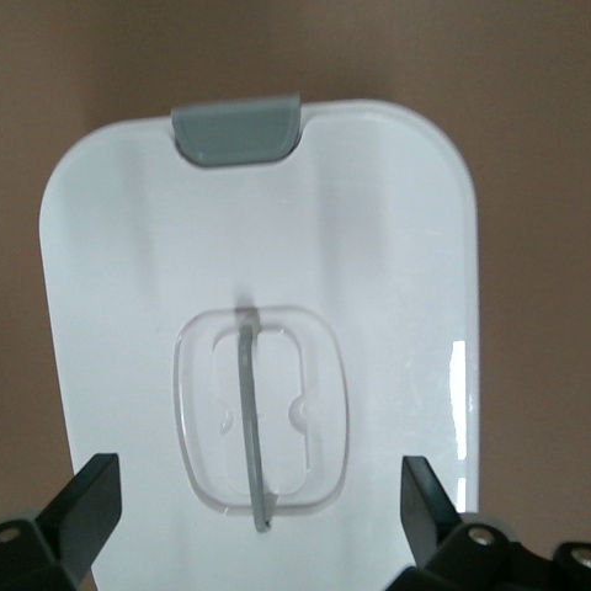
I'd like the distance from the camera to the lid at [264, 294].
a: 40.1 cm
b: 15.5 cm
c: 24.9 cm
c
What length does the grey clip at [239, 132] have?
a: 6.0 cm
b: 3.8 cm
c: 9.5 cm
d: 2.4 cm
a
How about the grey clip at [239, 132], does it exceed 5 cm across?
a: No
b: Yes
a
